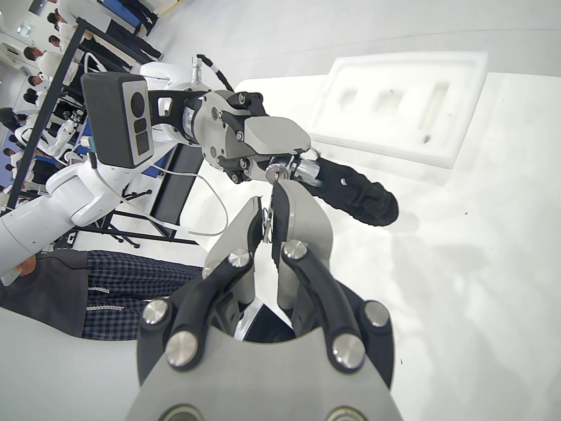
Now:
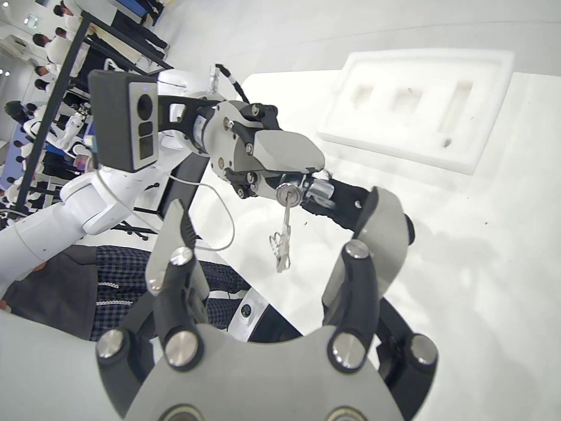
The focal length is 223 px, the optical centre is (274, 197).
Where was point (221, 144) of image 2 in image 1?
[211, 134]
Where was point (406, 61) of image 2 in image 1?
[387, 64]
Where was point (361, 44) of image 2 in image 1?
[349, 53]
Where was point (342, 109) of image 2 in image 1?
[329, 111]
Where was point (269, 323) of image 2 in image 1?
[264, 323]
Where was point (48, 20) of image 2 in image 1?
[41, 29]
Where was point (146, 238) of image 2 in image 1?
[137, 245]
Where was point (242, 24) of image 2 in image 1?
[235, 34]
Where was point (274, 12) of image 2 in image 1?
[266, 22]
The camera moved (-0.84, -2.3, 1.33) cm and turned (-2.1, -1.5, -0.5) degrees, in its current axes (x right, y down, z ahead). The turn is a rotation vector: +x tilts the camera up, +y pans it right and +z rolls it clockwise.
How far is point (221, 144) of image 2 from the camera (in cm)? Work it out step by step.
In image 1: (211, 134)
Lens distortion: small
Corrected for the turn = (211, 134) rotated by (2.1, 1.5, 0.5) degrees = (217, 125)
Parallax in y = 125 - 144 = -19 px
Pixels from centre = 125 - 197 = -72 px
Depth = (focal length × move down - pixels from centre × move ahead) / parallax = (223 × (-2.3) - (-72) × 1.33) / (-19) = (-512.9 - (-95.76)) / (-19) = -417.14 / (-19) = 22.0 cm
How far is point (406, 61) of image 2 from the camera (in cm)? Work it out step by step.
In image 1: (387, 64)
Lens distortion: too large to triangulate
Depth ≈ 41.9 cm
